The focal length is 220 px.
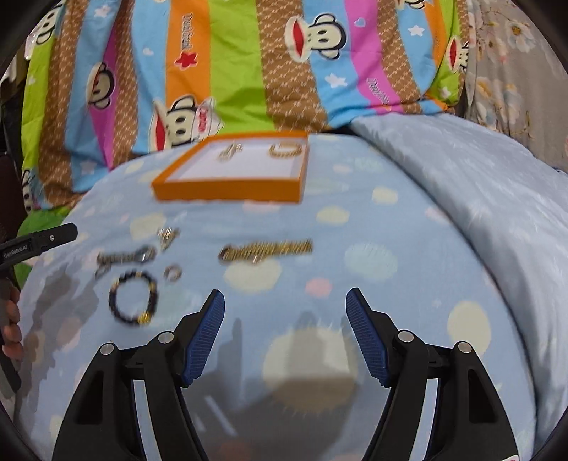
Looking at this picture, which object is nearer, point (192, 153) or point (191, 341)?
point (191, 341)

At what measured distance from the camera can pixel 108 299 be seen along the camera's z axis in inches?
6.24

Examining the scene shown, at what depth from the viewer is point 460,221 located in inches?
7.76

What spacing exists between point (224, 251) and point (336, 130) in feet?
1.411

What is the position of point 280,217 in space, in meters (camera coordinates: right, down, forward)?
(-0.005, -0.023, 0.236)

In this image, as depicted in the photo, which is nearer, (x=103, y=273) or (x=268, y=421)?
(x=268, y=421)

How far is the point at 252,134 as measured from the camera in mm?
393

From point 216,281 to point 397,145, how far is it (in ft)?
1.154

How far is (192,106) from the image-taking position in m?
0.477

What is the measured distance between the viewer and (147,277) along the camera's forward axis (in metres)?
0.179

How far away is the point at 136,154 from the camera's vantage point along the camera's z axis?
0.483 meters

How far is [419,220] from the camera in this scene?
0.223m

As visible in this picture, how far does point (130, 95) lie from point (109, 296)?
25.86 inches

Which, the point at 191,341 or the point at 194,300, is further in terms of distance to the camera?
the point at 194,300

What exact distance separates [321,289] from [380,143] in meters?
0.328

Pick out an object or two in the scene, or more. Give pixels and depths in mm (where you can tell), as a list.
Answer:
- gold chain (265,250)
- silver chain (124,258)
- pearl bracelet (230,150)
- orange-rimmed tray (227,193): 254 mm
- black bead bracelet (133,298)
- pale blue pillow (479,198)

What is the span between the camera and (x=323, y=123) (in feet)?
1.520

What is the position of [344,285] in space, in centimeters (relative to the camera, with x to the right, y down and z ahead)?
(4.8, 3.7, 16.9)
